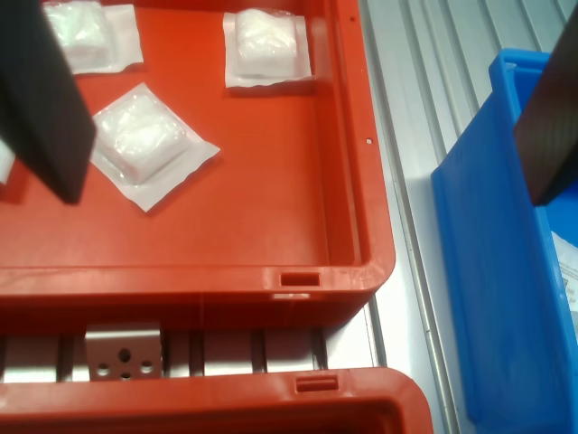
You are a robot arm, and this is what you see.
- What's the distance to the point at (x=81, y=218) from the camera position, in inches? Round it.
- 15 inches.
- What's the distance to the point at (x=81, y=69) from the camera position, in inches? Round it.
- 17 inches.
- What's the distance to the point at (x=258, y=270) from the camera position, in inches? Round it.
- 12 inches.
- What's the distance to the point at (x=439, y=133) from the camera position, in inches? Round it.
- 18 inches.
